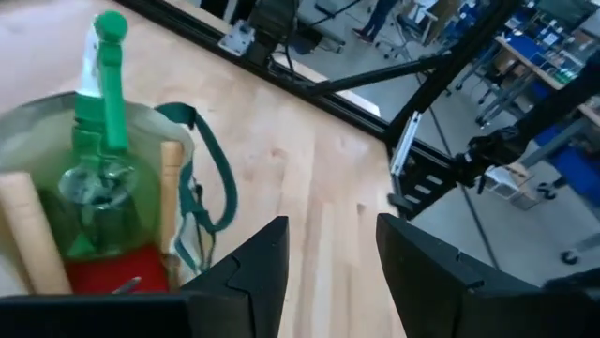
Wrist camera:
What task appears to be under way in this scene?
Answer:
The gripper appears to be positioned near a bag of items on a table, though the exact task is not clear.
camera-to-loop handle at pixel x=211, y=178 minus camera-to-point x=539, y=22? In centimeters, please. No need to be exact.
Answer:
-407
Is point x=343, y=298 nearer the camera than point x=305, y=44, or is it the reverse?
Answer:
point x=343, y=298
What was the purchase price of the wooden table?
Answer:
The price of the table cannot be determined from the photo.
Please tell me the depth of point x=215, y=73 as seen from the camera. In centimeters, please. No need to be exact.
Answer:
59
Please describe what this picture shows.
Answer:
The picture shows a black two-fingered gripper over a light wooden tabletop, beside an open fabric bag holding a green spray bottle and wooden-handled items, with a black metal frame and a room containing desks and chairs in the background.
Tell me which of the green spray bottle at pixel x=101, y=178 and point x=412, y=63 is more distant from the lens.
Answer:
point x=412, y=63
